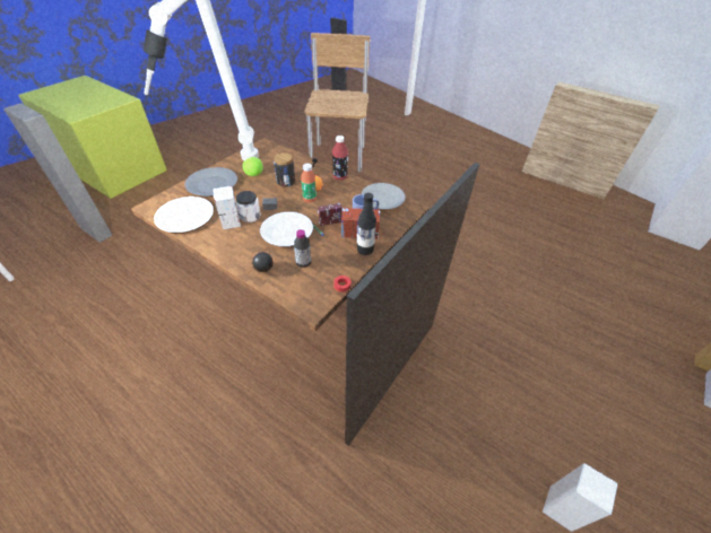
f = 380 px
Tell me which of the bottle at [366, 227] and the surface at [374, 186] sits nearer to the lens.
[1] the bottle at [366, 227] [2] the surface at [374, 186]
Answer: 1
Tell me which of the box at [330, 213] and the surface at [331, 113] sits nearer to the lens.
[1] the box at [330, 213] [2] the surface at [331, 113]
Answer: 1
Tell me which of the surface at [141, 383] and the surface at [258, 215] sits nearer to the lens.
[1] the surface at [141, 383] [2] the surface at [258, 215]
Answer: 2
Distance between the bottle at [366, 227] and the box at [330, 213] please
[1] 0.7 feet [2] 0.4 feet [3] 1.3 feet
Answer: 1
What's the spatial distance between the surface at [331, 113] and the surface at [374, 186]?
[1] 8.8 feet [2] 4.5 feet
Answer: 2
